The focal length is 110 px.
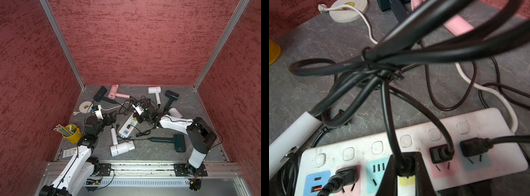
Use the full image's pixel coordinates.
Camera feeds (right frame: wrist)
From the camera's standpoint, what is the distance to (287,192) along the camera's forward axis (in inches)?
6.98

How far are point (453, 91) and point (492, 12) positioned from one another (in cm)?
25.7

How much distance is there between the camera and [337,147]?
17.7cm

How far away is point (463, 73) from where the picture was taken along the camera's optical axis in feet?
0.67

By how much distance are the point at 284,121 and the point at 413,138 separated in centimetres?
26.1

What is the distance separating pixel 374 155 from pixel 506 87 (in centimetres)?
24.4

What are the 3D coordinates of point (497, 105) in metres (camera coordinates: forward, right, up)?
(0.192, 0.174, -0.012)

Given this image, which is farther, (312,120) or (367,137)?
(312,120)

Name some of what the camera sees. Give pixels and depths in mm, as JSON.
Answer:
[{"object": "power strip", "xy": [485, 124], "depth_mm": 157}]

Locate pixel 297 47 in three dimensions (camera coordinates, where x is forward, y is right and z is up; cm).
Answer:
(33.6, -28.1, 12.9)

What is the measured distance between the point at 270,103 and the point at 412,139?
1.040 feet

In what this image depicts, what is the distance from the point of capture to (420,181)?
0.06 metres

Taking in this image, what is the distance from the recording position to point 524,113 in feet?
0.59

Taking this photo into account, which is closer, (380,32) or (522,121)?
(522,121)

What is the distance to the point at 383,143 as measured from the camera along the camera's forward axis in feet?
0.56

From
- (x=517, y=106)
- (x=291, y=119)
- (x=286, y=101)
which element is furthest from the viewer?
(x=286, y=101)

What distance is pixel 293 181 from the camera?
0.18 metres

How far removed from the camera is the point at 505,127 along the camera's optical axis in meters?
0.15
